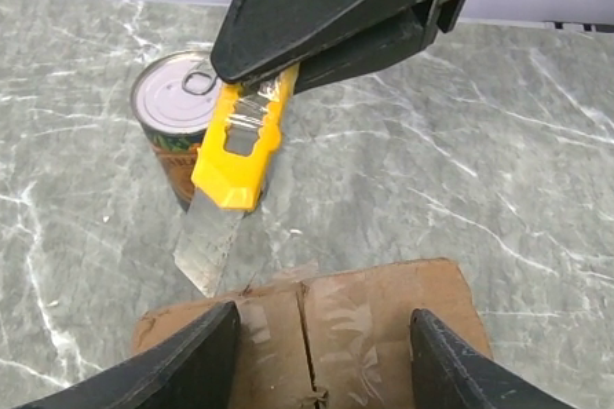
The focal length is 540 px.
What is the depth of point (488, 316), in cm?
38.7
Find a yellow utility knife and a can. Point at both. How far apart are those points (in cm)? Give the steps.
Yellow utility knife: pixel (242, 137), depth ≈ 17.5 cm
Can: pixel (175, 91), depth ≈ 35.1 cm
Difference in the image plane ≈ 10.4 cm
Depth difference = 35.1 − 17.5 = 17.6 cm
Straight-line distance = √(difference in the image plane² + depth difference²) = √(10.4² + 17.6²) = 20.4 cm
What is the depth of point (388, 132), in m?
0.469
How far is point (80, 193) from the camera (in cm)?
44.2
